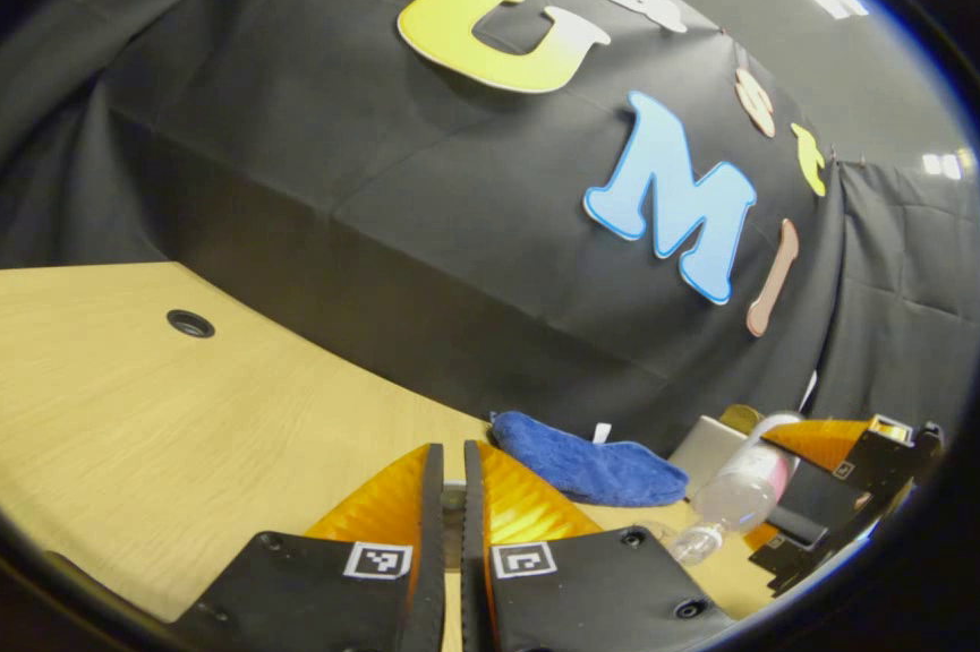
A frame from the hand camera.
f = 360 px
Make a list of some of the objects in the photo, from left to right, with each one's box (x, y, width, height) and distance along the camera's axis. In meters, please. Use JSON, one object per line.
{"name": "blue cloth", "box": [492, 411, 197, 96], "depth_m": 0.420}
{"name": "blue letter M", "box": [583, 91, 173, 213], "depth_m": 0.518}
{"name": "white box", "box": [668, 415, 79, 82], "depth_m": 0.488}

